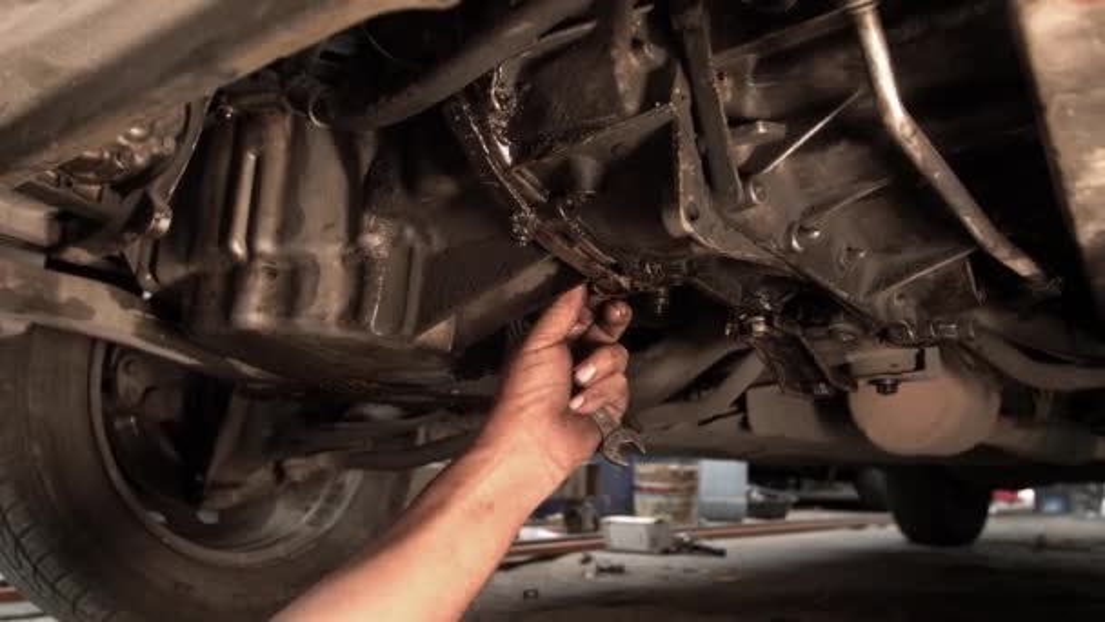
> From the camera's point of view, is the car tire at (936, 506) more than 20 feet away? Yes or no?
no
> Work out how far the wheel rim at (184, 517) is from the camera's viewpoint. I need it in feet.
6.0
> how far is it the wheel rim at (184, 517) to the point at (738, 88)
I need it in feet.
3.5
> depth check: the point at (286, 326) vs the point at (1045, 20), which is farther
point at (286, 326)
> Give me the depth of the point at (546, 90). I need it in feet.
4.2
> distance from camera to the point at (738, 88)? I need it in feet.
4.3
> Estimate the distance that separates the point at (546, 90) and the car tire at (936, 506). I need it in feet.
7.6
